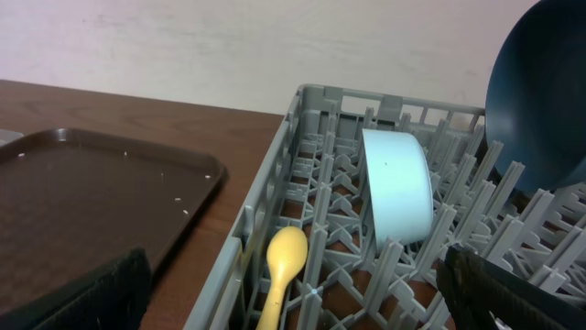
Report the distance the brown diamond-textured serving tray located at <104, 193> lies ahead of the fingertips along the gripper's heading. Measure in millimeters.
Around 234 mm to go.
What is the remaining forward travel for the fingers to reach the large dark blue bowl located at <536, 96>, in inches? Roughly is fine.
Roughly 11 in.
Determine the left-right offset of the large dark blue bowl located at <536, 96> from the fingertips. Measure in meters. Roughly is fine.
Around 0.30 m to the right.
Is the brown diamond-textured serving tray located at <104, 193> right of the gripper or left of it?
My answer: left.
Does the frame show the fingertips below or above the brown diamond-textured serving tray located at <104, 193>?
The fingertips appear below the brown diamond-textured serving tray located at <104, 193> in the frame.
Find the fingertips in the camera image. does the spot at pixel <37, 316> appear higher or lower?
The spot at pixel <37, 316> is lower in the camera image.
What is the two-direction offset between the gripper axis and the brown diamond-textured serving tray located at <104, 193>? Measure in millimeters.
It's 225 mm to the left and 109 mm down in the gripper's frame.
